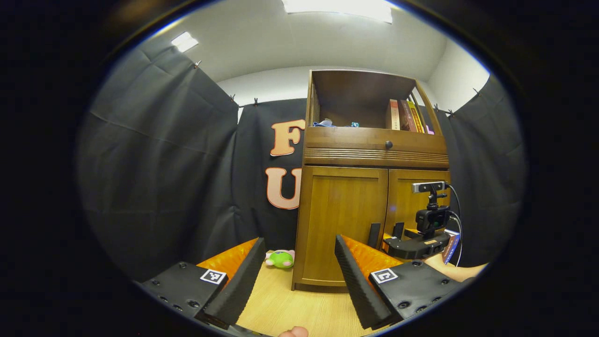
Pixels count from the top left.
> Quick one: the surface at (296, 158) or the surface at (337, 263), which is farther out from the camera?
The surface at (296, 158).
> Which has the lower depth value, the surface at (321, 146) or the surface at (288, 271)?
The surface at (321, 146).
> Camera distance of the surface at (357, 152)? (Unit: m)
0.469m.
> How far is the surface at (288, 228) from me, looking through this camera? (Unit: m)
1.032m.
